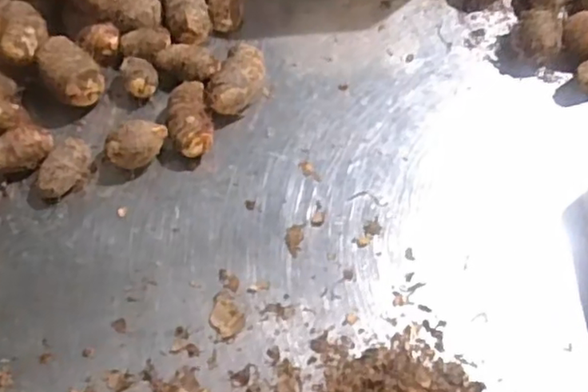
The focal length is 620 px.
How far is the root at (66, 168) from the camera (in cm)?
62.1
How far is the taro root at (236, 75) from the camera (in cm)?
64.9
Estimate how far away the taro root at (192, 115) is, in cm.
63.7
